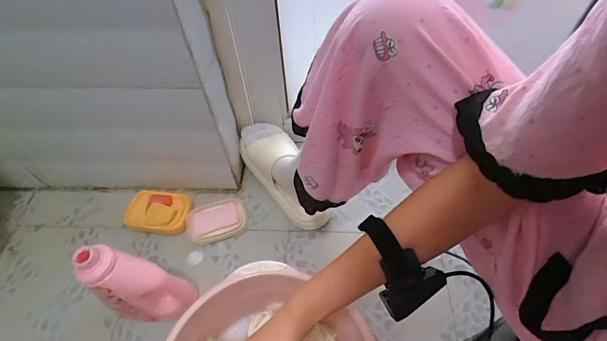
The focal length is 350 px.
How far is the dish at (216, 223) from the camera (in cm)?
73.6
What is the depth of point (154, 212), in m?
0.73
